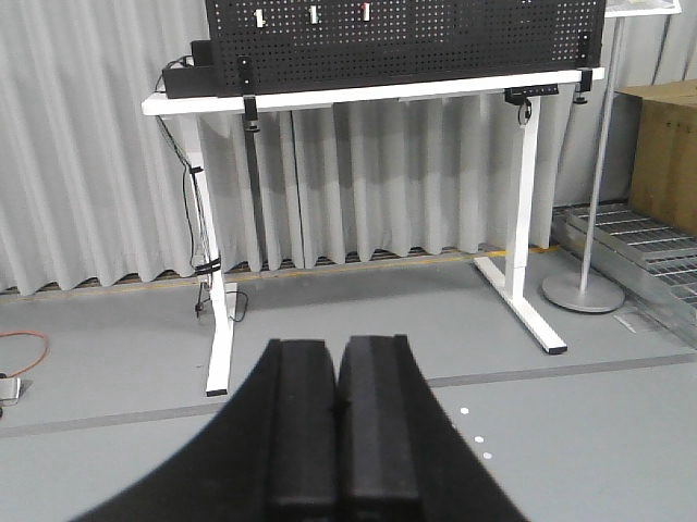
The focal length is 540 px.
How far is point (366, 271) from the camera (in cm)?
224.0
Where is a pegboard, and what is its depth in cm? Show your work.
Position in the image: (412, 40)
Opposite edges: (214, 47), (600, 47)
Apparent size = 600 − 214 = 386 px
True size ≈ 97.1 cm
Distance from the camera = focal length × true size ÷ apparent size = 540 × 97.1 ÷ 386 = 135.8 cm
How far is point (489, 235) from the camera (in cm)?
236.8
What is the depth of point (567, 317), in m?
1.845
